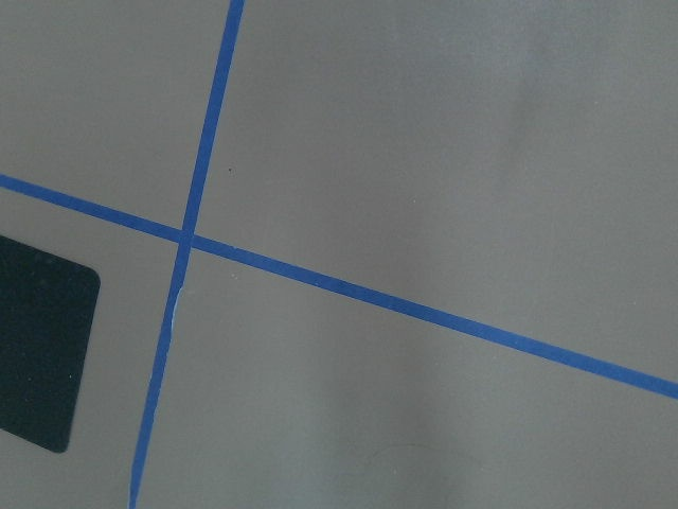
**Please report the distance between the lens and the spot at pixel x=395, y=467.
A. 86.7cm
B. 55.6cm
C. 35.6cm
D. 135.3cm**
C. 35.6cm

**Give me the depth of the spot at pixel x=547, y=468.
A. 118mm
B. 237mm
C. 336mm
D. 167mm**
C. 336mm

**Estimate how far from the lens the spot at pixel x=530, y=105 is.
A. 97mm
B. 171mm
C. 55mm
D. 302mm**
D. 302mm

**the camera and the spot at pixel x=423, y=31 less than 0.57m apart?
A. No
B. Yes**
B. Yes

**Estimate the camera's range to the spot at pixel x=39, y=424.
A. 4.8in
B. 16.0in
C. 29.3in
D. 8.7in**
B. 16.0in

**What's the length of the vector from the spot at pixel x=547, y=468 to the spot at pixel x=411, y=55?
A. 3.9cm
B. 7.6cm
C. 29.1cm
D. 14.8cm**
C. 29.1cm

